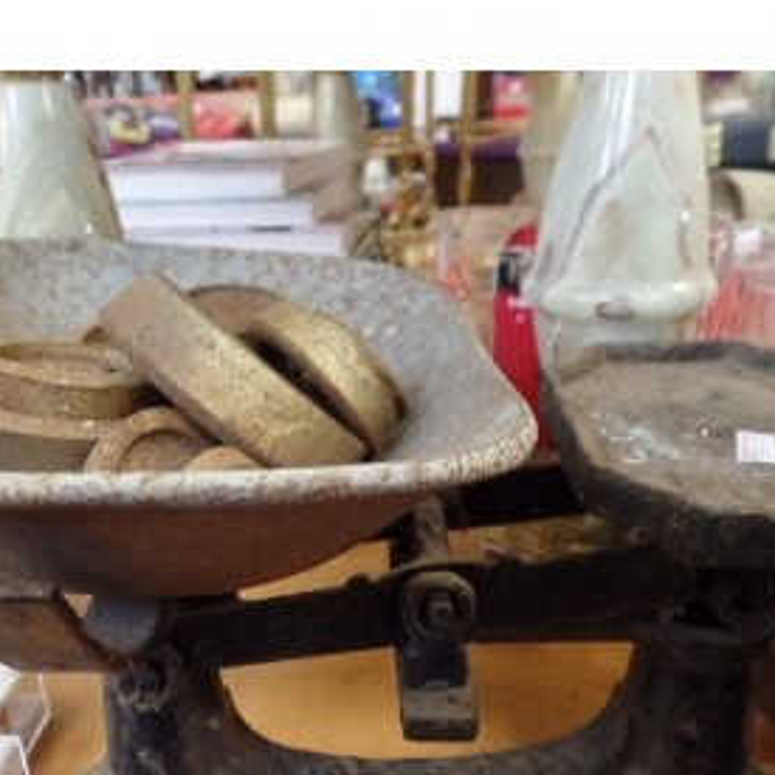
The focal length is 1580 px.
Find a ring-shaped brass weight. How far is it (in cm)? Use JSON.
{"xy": [221, 379], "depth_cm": 43.1}
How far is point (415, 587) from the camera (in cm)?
45.6
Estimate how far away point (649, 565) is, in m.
0.451
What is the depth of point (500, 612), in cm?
46.2
